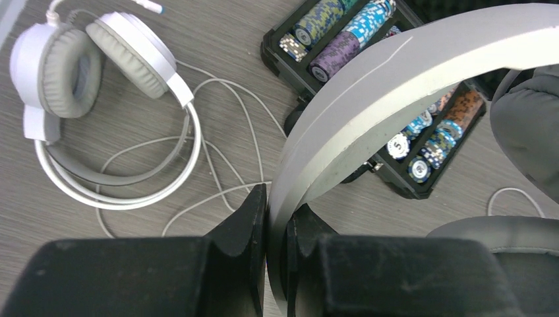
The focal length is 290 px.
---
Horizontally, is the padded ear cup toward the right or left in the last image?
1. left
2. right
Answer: 1
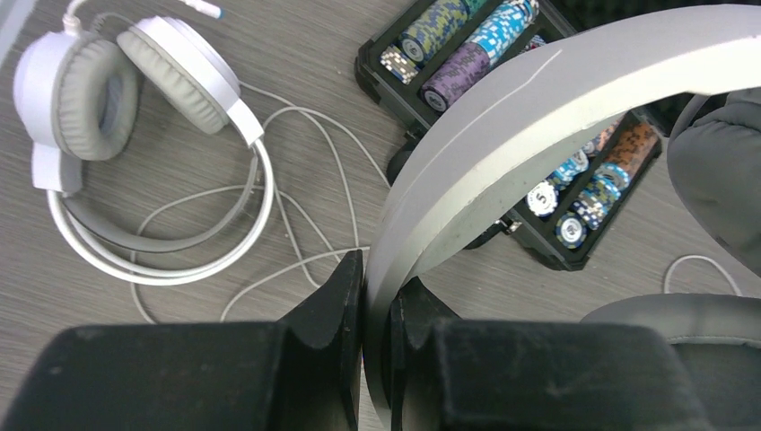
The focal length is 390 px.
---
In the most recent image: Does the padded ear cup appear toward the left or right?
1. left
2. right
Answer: 1
